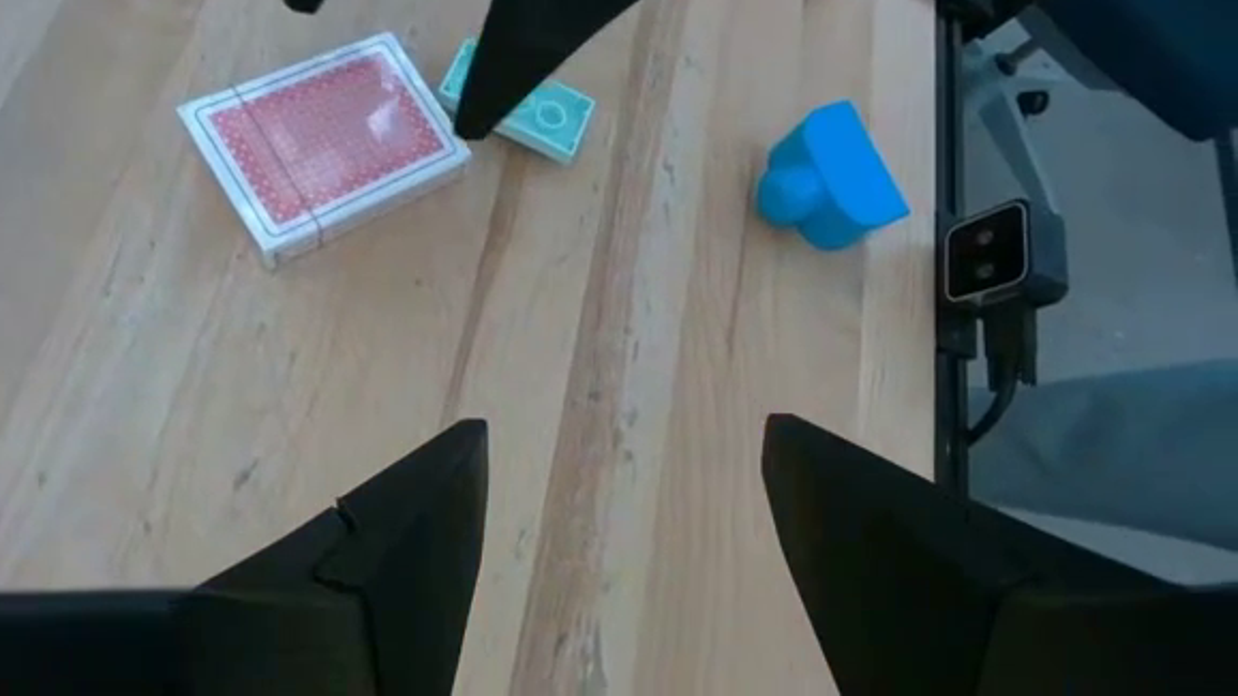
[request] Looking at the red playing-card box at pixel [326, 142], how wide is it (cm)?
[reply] 8.9 cm
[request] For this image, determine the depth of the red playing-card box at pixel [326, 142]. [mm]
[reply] 266 mm
